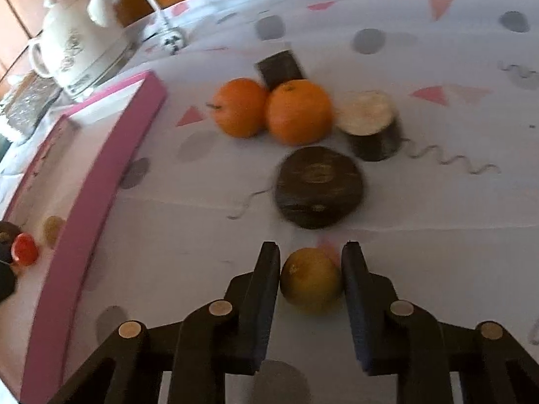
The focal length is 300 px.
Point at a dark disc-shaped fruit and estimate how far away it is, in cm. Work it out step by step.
Pixel: (320, 187)
Edge pixels: (273, 188), (365, 188)
Apparent span = 365 - 273 = 92 px
Physical span ≈ 4.3 cm
Distance = focal length * physical span / apparent span = 300 * 4.3 / 92 = 14.0 cm
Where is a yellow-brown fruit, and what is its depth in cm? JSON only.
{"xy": [310, 280], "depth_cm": 9.9}
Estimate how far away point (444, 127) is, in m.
0.162
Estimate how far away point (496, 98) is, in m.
0.164
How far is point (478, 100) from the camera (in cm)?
16.7
